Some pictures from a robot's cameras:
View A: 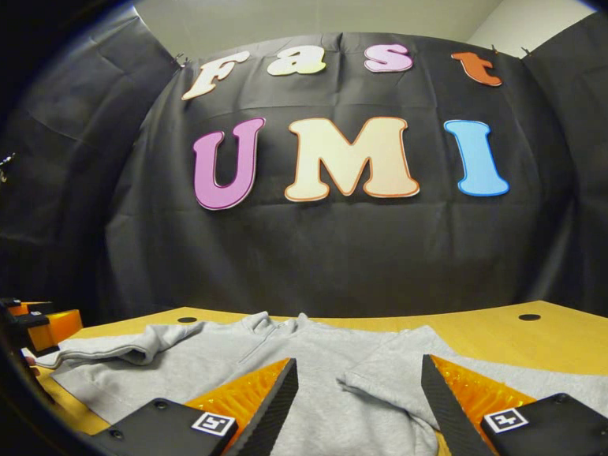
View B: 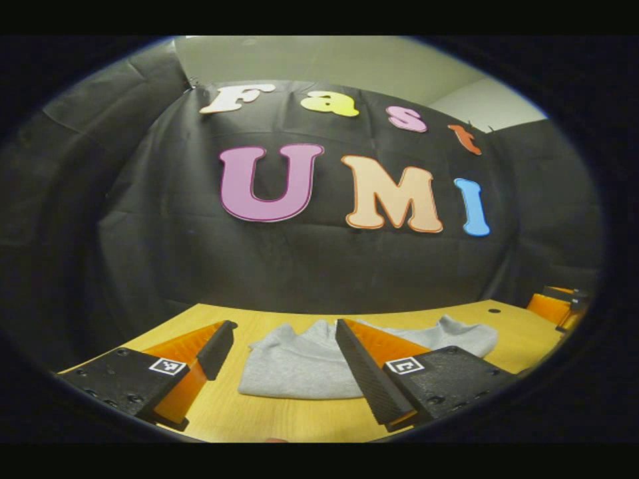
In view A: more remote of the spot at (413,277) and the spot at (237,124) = the spot at (237,124)
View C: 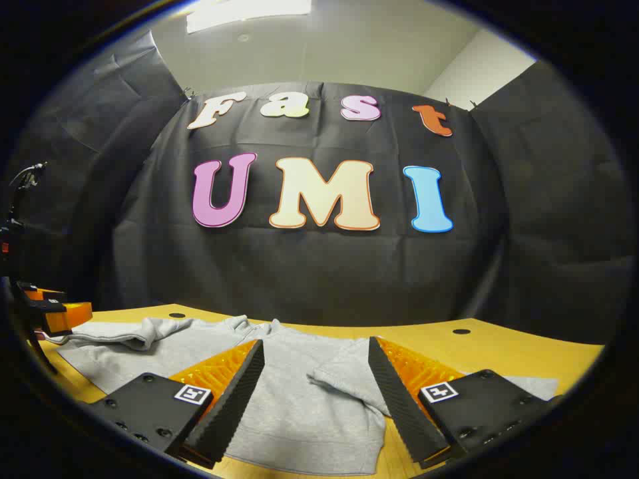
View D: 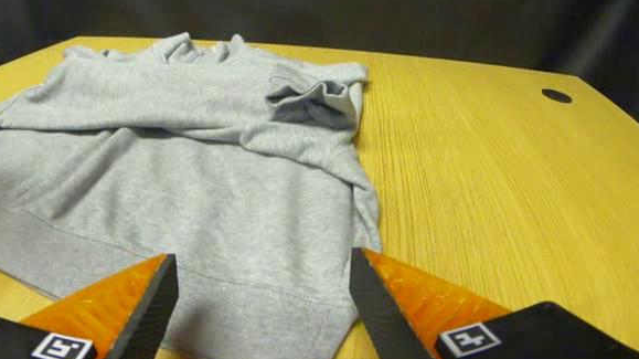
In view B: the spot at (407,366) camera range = 6.8cm
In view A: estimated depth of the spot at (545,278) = 49.3cm
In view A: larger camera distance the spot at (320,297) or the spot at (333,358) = the spot at (320,297)
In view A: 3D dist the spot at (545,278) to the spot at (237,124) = 115.3cm
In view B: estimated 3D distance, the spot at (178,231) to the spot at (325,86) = 94.3cm
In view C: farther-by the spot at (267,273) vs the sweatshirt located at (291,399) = 46.9cm
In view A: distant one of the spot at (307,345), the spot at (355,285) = the spot at (355,285)
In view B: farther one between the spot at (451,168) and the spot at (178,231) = the spot at (451,168)
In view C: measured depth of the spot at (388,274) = 66.5cm
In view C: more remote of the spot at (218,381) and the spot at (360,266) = the spot at (360,266)
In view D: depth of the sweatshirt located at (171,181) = 25.6cm
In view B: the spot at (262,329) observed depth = 48.1cm
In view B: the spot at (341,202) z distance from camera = 66.4cm
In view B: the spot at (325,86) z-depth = 74.7cm
